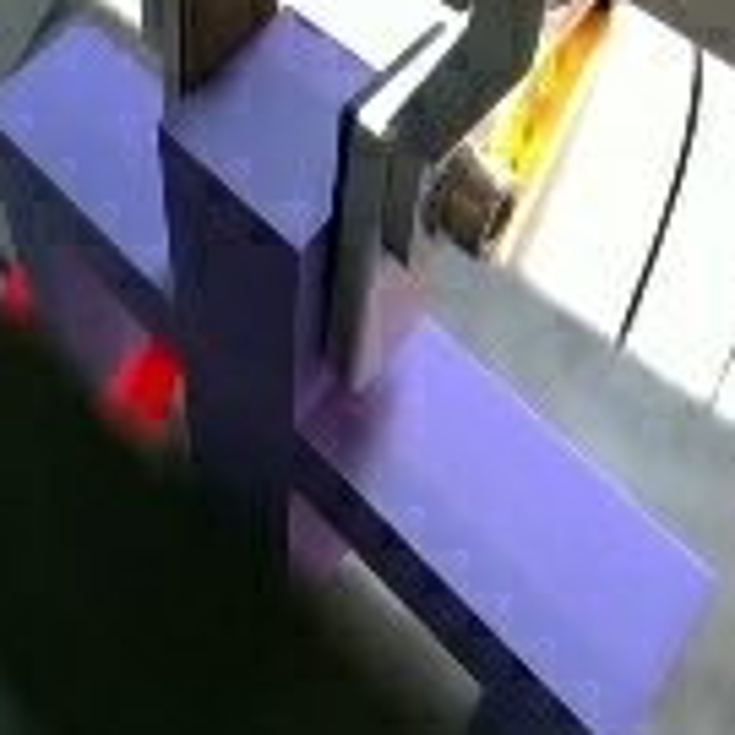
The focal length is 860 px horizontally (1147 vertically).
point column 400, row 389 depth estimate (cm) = 15.4
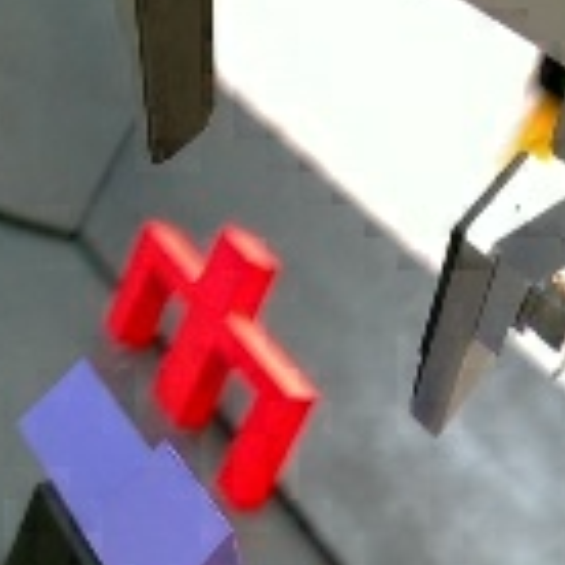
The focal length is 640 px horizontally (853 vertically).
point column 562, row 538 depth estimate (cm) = 40.6
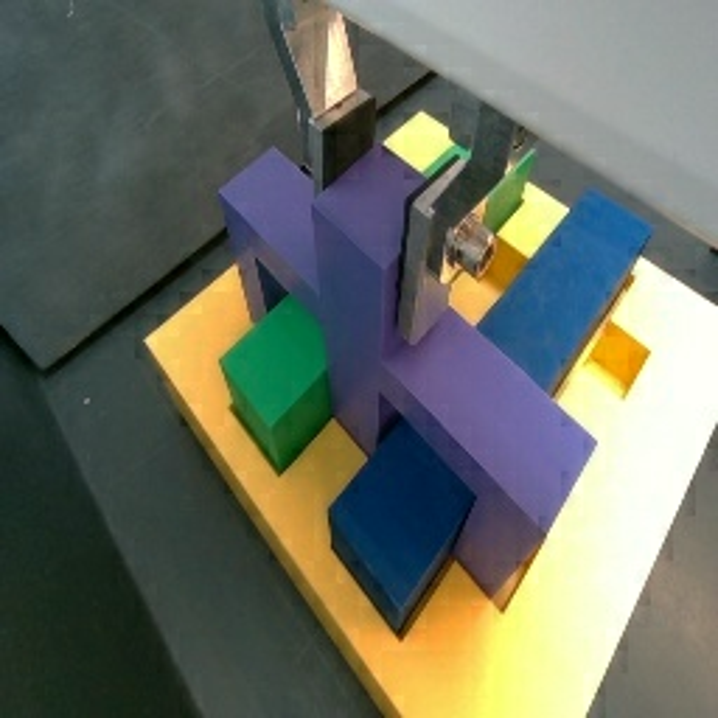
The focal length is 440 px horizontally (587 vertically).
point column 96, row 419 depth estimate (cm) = 27.6
